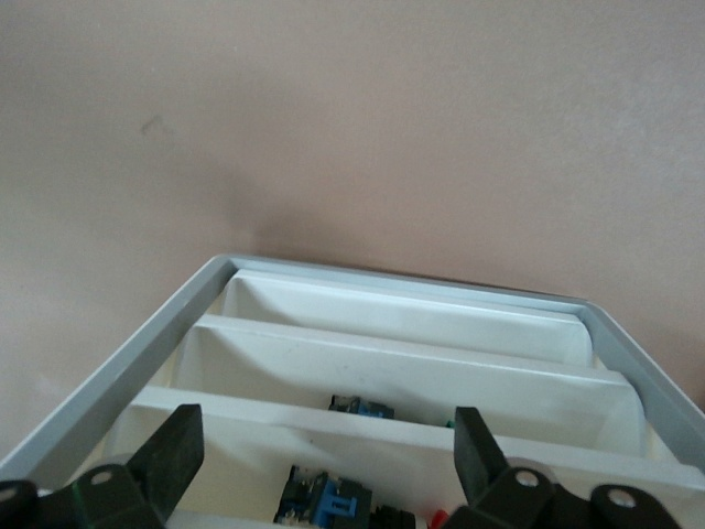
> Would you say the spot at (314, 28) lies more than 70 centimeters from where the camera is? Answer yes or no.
No
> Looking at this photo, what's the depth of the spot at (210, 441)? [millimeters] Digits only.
192
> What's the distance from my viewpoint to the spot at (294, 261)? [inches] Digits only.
12.5
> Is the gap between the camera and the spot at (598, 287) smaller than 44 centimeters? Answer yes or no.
Yes
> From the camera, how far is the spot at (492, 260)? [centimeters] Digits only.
30.9
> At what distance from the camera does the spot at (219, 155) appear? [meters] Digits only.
0.307
